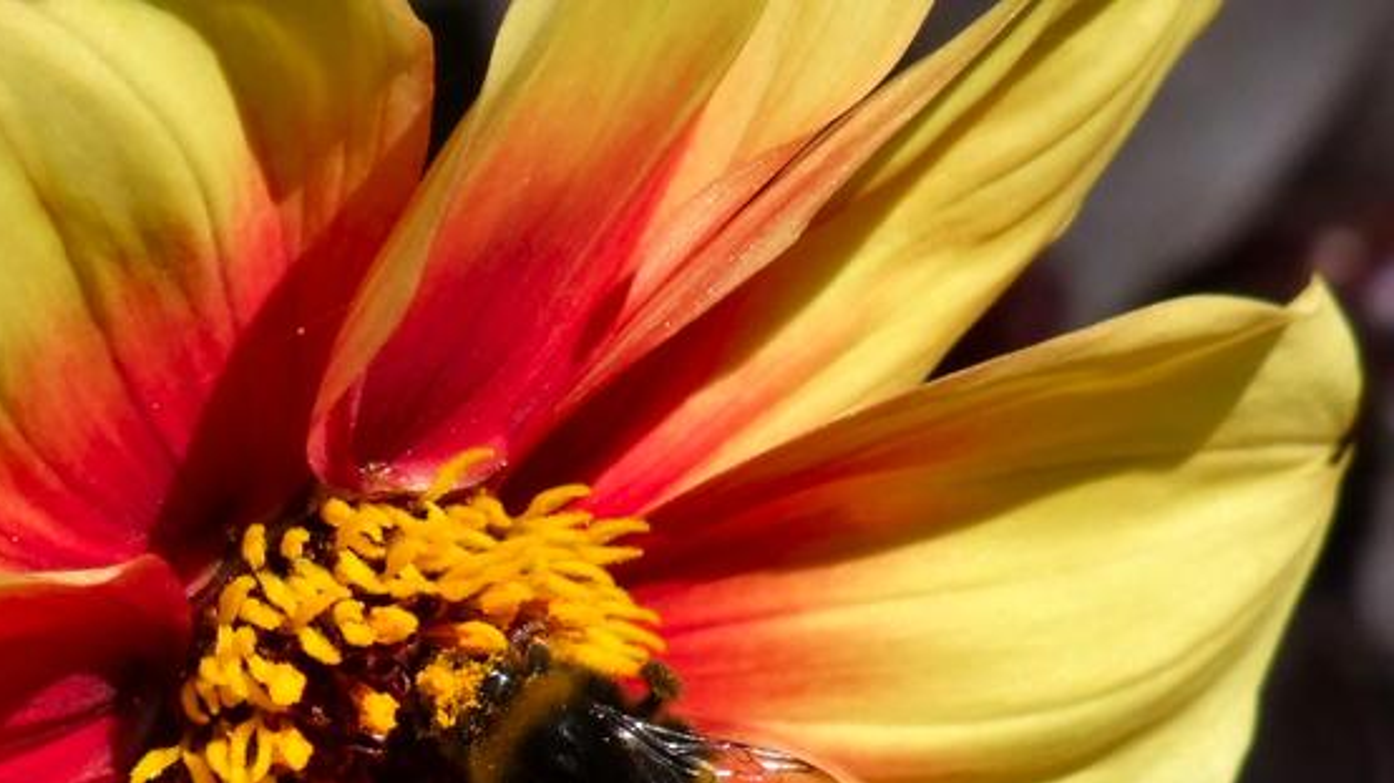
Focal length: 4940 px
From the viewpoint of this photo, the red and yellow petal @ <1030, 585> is 250 millimeters away.
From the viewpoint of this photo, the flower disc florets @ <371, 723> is 240 millimeters away.
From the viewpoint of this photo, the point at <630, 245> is 240 millimeters away.
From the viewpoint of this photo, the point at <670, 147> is 237 millimeters away.
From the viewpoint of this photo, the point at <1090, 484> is 249 millimeters away.
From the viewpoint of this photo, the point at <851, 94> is 235 millimeters away.
